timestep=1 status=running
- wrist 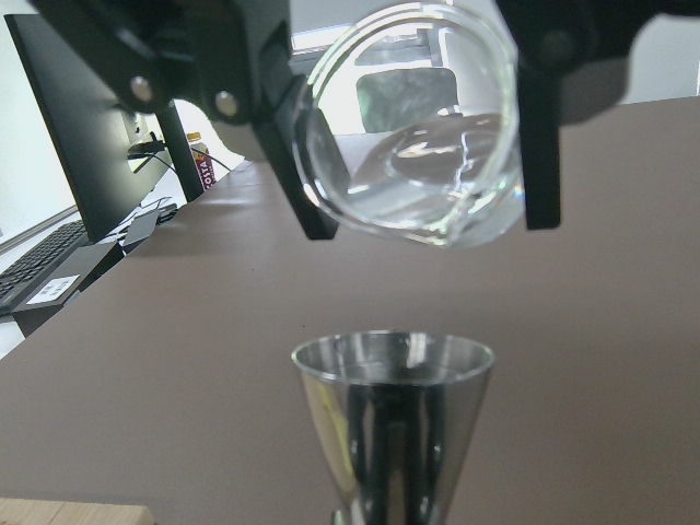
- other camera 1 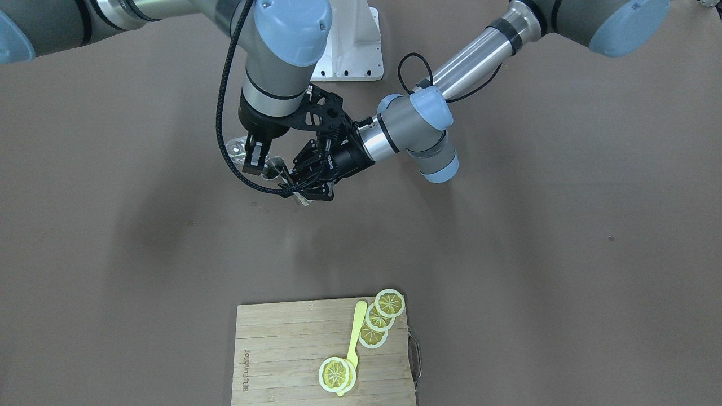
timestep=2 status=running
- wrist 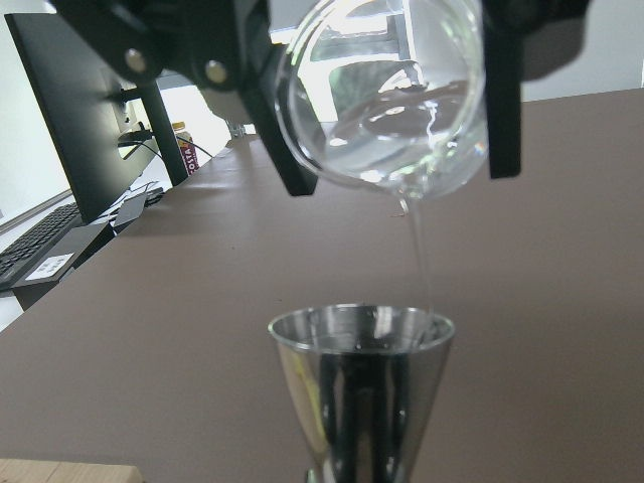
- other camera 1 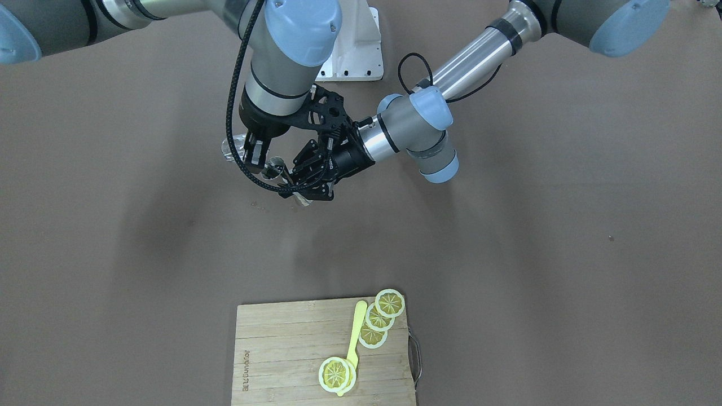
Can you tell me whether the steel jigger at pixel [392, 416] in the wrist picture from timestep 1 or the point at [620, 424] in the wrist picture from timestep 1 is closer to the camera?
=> The steel jigger at pixel [392, 416] in the wrist picture from timestep 1.
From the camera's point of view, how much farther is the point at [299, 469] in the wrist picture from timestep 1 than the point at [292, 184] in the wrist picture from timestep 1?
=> 21 centimetres.
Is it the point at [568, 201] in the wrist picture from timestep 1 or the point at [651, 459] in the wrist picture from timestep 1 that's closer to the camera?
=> The point at [651, 459] in the wrist picture from timestep 1.
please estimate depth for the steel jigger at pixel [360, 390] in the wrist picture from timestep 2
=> 11 centimetres.
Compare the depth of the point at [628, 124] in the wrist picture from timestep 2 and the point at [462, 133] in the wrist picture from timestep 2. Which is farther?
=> The point at [628, 124] in the wrist picture from timestep 2.
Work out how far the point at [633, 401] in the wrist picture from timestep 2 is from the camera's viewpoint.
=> 33 centimetres.
